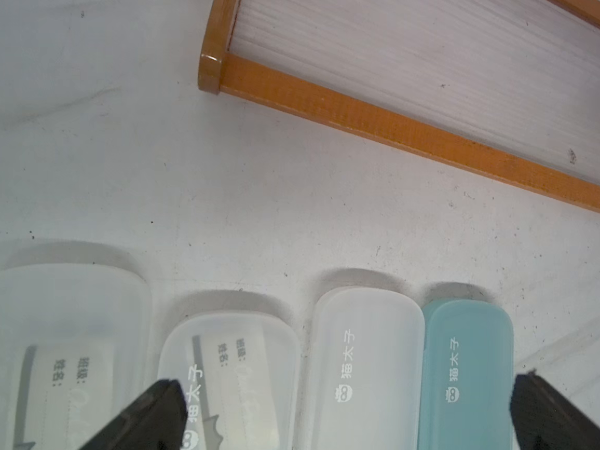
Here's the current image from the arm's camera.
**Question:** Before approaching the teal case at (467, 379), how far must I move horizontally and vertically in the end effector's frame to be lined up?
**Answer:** Move the gripper 9.1 centimetres to the right and 12.7 centimetres down.

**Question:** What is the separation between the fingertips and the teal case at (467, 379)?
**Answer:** I'd put it at 18.4 centimetres.

